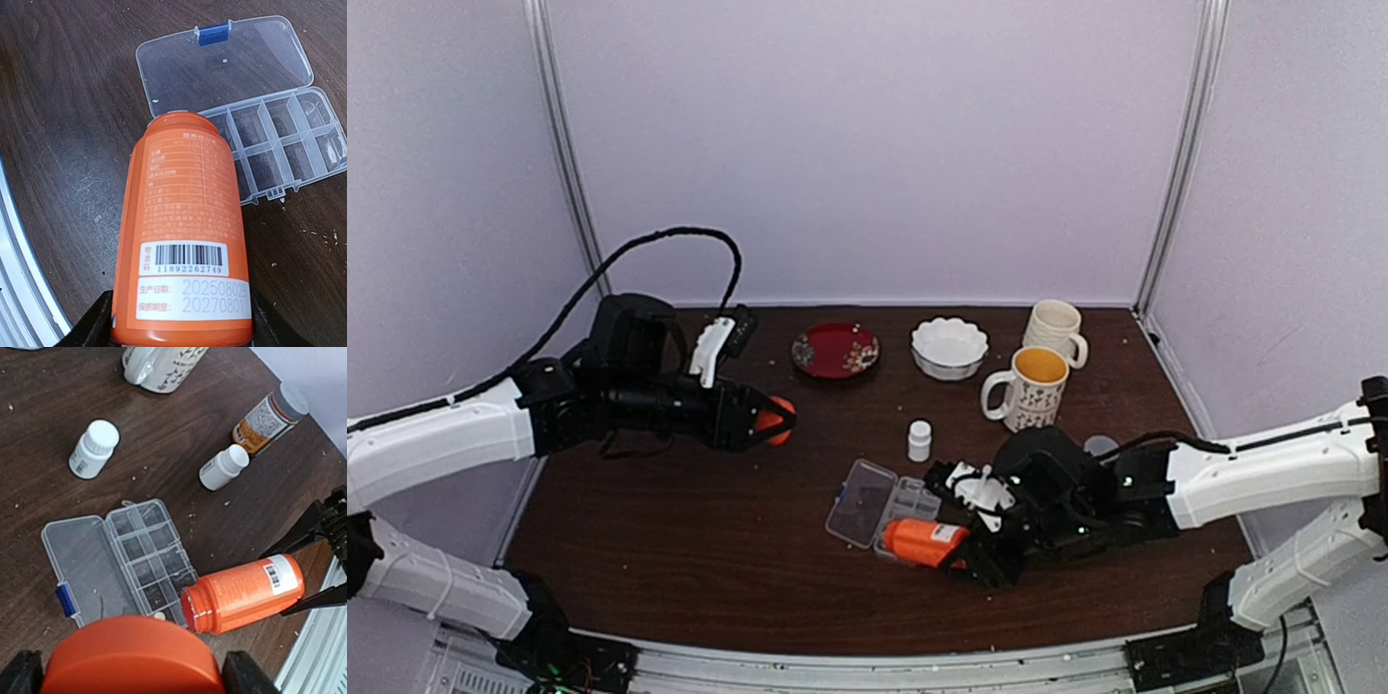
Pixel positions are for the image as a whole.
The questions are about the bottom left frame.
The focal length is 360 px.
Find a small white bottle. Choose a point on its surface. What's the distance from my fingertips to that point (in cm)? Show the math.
Where the fingertips would meet: pixel (132, 672), depth: about 9.3 cm
Small white bottle: pixel (95, 449), depth: about 32.1 cm
Ahead = object depth - fingertip depth = 32.1 - 9.3 = 22.8 cm
Right of the fingertips: about -3.1 cm
Down from the fingertips: about -8.5 cm
Straight-line distance = sqrt(ahead^2 + right^2 + down^2) = sqrt(22.8^2 + (-3.1)^2 + (-8.5)^2) = 24.5 cm
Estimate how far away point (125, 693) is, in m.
0.075
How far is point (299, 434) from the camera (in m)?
0.590
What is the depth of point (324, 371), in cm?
63.7
